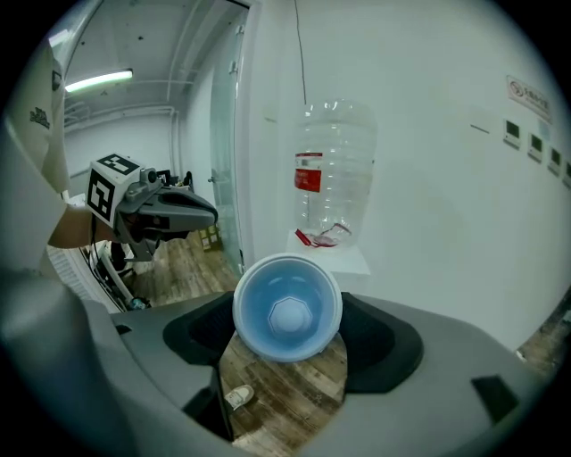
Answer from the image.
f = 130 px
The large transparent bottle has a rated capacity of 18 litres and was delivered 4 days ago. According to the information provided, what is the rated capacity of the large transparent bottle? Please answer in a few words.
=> 18 litres
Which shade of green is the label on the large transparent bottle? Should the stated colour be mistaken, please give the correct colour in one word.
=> Red
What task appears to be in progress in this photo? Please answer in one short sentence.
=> A gripper is holding a light blue cup, apparently as part of a cup-handling task.
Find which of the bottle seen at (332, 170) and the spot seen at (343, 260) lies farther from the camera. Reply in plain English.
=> For the bottle seen at (332, 170) versus the spot seen at (343, 260), the deeper object is the spot seen at (343, 260).
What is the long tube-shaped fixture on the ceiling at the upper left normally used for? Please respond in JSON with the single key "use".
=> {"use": "lighting the room"}
